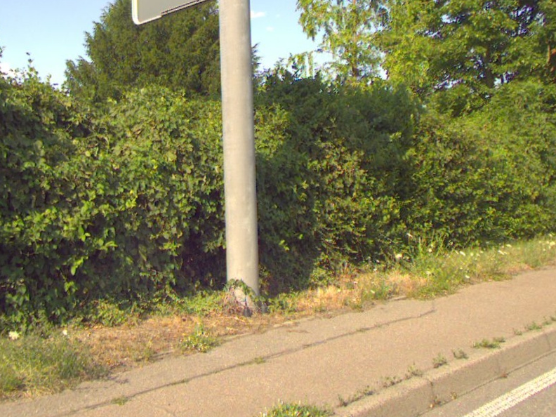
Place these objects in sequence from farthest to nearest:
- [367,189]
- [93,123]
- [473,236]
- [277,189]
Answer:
[473,236] → [367,189] → [277,189] → [93,123]

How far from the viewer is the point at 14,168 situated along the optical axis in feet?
17.1

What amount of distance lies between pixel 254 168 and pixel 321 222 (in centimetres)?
139

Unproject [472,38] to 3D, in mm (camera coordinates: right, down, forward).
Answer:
(5903, -5133, 23372)

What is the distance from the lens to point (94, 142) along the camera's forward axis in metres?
6.62

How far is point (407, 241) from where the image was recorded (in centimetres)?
931

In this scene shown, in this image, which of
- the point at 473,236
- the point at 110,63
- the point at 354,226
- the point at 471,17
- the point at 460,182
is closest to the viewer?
the point at 354,226

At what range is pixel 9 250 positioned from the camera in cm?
520

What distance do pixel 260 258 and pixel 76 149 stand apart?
1964 millimetres

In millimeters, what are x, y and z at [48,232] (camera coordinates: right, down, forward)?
(-1796, 191, 5282)

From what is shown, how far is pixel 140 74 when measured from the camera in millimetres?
17631

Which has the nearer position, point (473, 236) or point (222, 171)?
point (222, 171)

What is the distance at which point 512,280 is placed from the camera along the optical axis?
9092 millimetres

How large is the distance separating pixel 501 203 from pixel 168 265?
786 centimetres

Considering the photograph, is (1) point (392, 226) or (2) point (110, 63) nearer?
(1) point (392, 226)

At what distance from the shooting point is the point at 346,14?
19.1 metres

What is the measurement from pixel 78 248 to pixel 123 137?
54.2 inches

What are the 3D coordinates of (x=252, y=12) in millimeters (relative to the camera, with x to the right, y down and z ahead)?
(-243, -1792, 6640)

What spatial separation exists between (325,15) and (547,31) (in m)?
8.42

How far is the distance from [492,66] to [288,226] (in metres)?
20.4

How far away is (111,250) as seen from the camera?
19.7ft

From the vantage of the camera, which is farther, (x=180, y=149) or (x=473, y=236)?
(x=473, y=236)

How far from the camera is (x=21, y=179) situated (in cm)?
526
